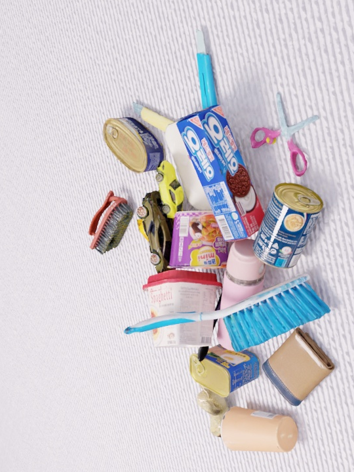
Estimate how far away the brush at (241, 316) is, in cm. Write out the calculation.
Edge pixels: (124, 333), (308, 283)
Physical size parallel to the image plane: about 29.7 cm
Size in pixels = sqrt((308 - 124)^2 + (333 - 283)^2) = 191 px
Focal length: about 600 px
Distance from the camera = focal length * physical size / size in pixels = 600 * 29.7 / 191 = 93.3 cm
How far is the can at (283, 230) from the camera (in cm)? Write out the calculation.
Edge pixels: (303, 185), (271, 265)
Physical size parallel to the image plane: about 13.0 cm
Size in pixels = sqrt((303 - 271)^2 + (265 - 185)^2) = 86 px
Distance from the camera = focal length * physical size / size in pixels = 600 * 13.0 / 86 = 90.7 cm
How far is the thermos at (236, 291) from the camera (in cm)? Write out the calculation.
Edge pixels: (252, 239), (227, 349)
Physical size parallel to the image plane: about 18.7 cm
Size in pixels = sqrt((252 - 227)^2 + (349 - 239)^2) = 113 px
Distance from the camera = focal length * physical size / size in pixels = 600 * 18.7 / 113 = 99.3 cm
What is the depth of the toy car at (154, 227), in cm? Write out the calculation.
Edge pixels: (144, 196), (169, 268)
Physical size parallel to the image plane: about 13.7 cm
Size in pixels = sqrt((169 - 144)^2 + (268 - 196)^2) = 76 px
Distance from the camera = focal length * physical size / size in pixels = 600 * 13.7 / 76 = 108.2 cm
